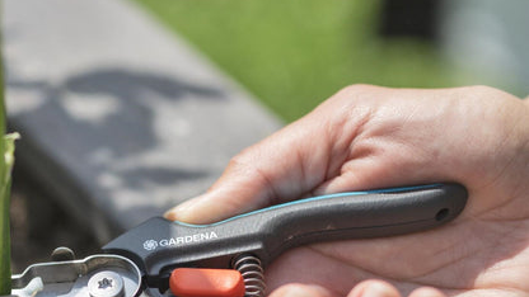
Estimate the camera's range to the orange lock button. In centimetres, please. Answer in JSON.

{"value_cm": 40.3}

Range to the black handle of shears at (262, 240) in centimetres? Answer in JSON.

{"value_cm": 41.8}

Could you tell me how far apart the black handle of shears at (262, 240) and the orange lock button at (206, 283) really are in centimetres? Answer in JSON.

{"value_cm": 2.7}

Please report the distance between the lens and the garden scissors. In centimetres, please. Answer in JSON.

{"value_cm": 40.4}

